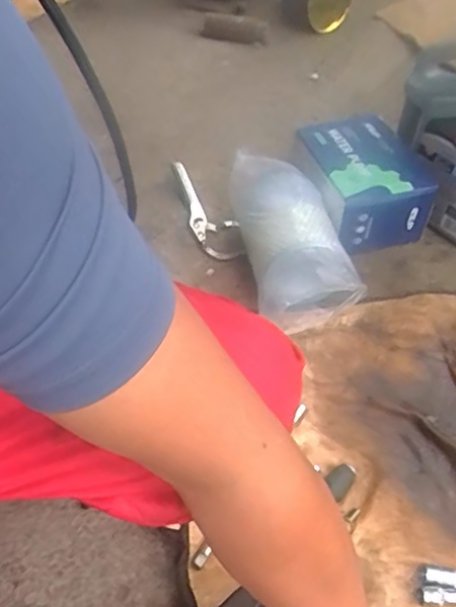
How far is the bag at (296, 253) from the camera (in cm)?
87.8
